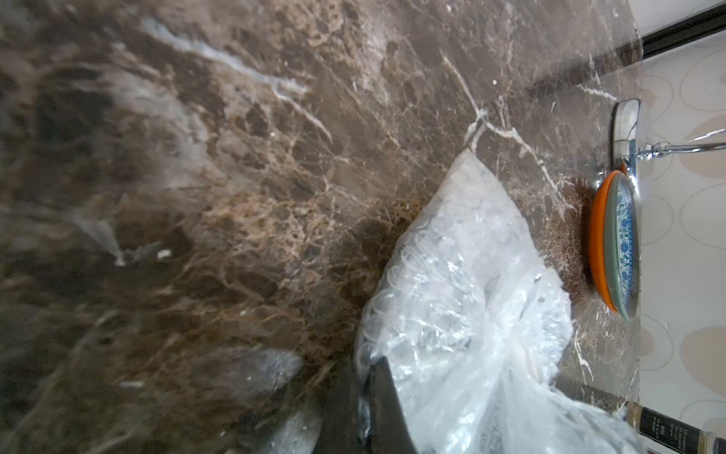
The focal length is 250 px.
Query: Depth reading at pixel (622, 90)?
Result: Approximately 38.0 cm
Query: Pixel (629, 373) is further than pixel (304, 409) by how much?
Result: Approximately 30.0 cm
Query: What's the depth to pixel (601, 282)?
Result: Approximately 25.7 cm
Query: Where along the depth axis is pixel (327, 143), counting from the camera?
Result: Approximately 10.0 cm
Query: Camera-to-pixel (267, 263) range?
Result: Approximately 8.7 cm
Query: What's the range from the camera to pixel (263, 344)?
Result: Approximately 8.6 cm
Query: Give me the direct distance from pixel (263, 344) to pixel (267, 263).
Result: Approximately 2.6 cm
